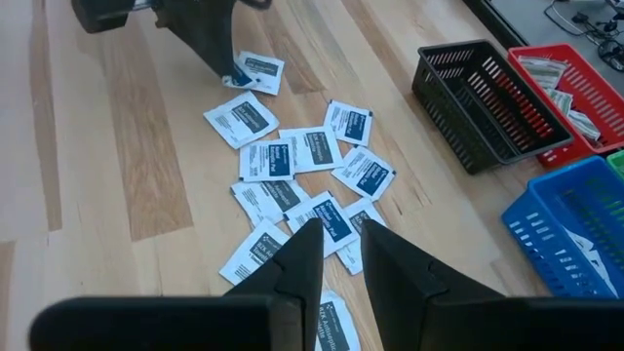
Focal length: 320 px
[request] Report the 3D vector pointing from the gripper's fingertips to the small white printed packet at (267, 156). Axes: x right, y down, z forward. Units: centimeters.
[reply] -5.2, -3.7, 19.0
